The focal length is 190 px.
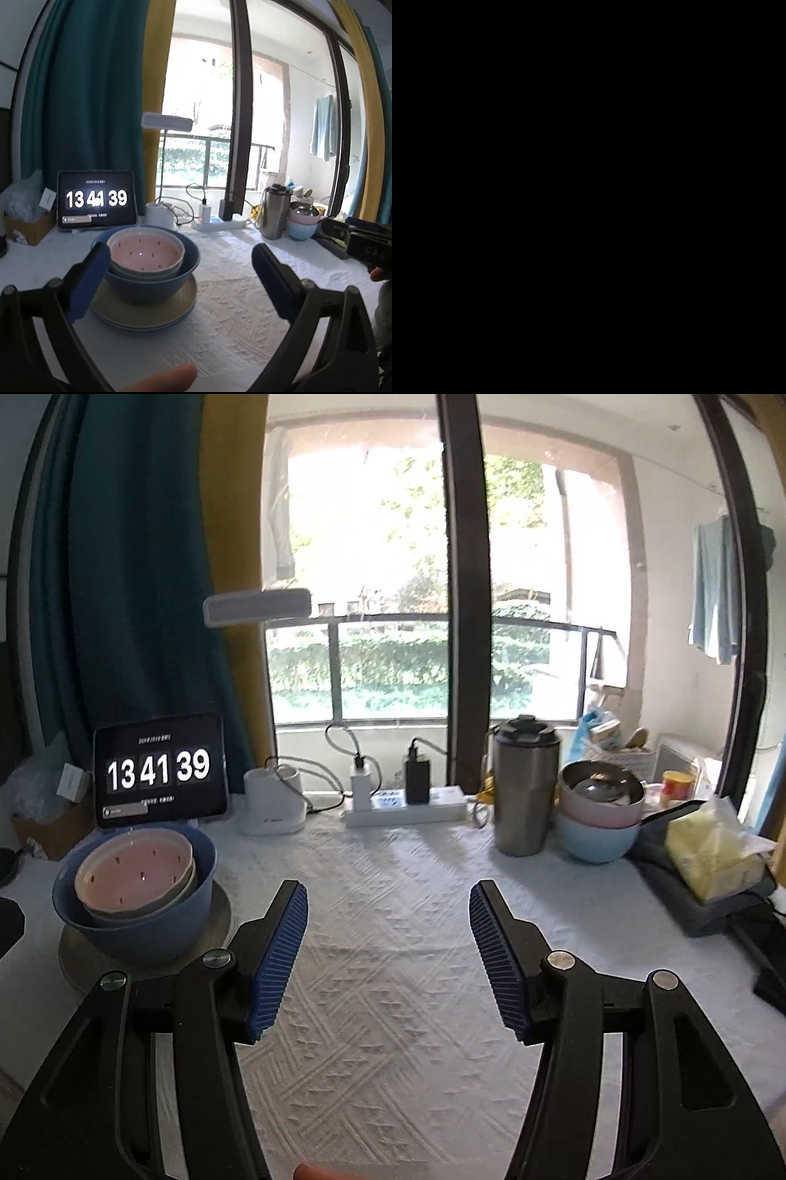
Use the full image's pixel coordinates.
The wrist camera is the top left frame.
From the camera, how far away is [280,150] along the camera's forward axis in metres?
2.232

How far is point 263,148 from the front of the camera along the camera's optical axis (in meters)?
2.330

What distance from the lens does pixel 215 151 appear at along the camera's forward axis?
2203mm

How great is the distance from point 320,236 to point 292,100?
2290 millimetres

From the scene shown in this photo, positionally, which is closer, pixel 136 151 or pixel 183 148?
pixel 136 151

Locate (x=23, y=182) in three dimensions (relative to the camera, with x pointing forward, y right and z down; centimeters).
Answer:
(31.5, -43.4, -3.5)

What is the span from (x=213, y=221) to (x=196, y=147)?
1.680 meters

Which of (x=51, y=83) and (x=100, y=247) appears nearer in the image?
(x=100, y=247)

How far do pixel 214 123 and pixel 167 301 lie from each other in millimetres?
2126

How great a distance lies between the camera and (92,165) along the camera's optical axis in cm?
51.6

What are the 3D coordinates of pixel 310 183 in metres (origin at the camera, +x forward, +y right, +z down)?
(2.402, 1.743, -0.174)

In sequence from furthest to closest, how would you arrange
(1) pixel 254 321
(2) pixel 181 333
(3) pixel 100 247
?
(1) pixel 254 321 > (2) pixel 181 333 > (3) pixel 100 247

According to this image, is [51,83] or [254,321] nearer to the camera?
[254,321]

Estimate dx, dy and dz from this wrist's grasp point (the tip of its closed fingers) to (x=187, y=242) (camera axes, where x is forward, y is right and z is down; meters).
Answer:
(0.173, -0.002, 0.044)

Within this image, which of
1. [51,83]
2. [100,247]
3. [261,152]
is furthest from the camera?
[261,152]

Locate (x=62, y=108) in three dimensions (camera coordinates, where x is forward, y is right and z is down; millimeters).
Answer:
(413, -404, -272)

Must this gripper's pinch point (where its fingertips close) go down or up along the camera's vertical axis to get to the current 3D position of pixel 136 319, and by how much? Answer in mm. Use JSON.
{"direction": "down", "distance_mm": 129}

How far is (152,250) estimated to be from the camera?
31.3cm

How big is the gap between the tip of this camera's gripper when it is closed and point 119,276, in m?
0.143

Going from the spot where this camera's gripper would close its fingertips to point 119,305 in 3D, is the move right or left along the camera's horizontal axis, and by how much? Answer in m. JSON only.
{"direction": "left", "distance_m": 0.092}

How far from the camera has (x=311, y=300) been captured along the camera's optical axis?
61 millimetres

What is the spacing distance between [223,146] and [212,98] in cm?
61.0

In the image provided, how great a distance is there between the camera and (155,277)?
0.219 meters

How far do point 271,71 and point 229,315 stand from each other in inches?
105.76

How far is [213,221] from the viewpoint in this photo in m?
0.598

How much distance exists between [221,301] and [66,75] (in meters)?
0.721

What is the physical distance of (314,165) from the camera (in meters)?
2.301
